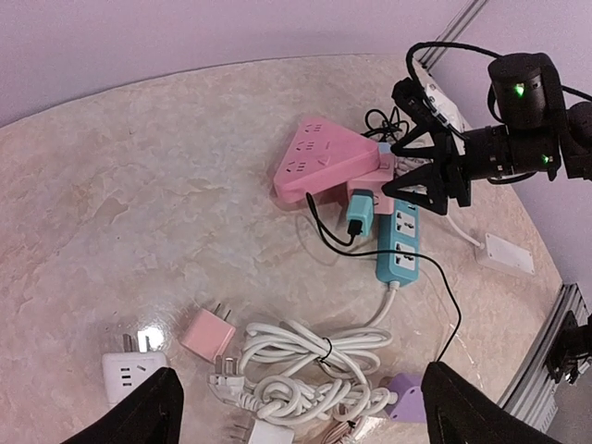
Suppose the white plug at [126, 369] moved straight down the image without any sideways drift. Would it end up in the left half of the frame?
yes
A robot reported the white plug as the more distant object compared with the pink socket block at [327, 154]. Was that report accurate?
no
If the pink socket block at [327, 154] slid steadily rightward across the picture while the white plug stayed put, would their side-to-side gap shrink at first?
no
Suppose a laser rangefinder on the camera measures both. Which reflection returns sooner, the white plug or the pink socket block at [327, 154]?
the white plug
